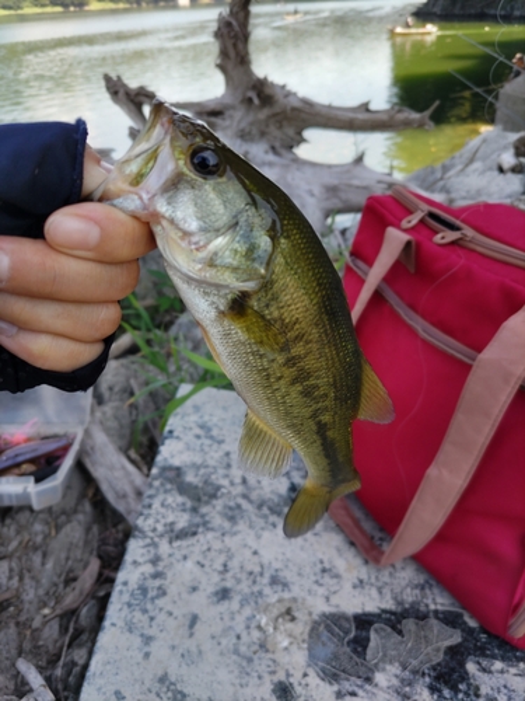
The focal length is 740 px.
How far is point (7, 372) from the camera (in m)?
0.316
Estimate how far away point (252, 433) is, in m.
0.336
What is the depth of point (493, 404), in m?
0.363
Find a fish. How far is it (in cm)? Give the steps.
Location: (258, 302)
Edge pixels: (153, 104), (350, 491)
Apparent size = √((350 − 153)² + (491 − 104)²) = 434 px
Real size ≈ 17.5 cm
Distance from the camera = focal length × real size / apparent size = 740 × 17.5 / 434 = 29.8 cm
